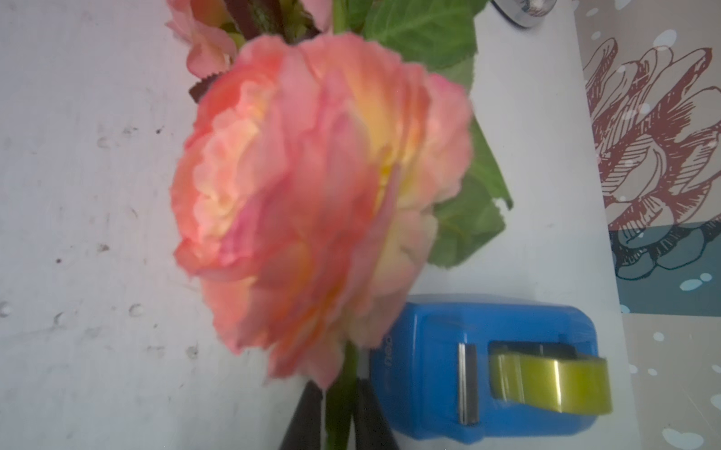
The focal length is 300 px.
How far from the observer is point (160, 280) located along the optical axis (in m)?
0.094

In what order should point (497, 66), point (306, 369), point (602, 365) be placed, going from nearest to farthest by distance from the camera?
point (306, 369) → point (602, 365) → point (497, 66)

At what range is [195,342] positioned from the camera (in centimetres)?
9.8

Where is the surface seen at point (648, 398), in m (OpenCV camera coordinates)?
(0.308, 0.174, 0.352)

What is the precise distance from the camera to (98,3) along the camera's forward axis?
0.093 meters

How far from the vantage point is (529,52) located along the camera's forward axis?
294 mm

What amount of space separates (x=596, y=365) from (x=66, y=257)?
19.4cm

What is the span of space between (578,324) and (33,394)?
0.212 metres

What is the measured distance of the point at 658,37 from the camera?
0.364 meters

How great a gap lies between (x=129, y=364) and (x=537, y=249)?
265 millimetres

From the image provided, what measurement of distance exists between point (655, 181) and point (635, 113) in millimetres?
77

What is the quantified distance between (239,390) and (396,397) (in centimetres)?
6.2

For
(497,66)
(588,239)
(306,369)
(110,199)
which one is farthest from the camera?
(588,239)

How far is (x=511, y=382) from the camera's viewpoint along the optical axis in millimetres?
137

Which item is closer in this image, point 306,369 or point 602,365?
point 306,369

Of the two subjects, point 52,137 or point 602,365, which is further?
point 602,365

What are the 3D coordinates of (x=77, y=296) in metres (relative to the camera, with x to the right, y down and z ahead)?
(-0.082, 0.019, 0.082)

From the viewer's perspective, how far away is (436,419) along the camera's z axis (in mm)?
116

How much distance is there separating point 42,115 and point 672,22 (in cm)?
54.2

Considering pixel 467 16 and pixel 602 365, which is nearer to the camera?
pixel 467 16

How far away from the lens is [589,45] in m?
0.412

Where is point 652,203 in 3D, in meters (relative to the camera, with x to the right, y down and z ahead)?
(0.320, -0.023, 0.360)

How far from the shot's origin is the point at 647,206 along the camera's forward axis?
0.364 meters
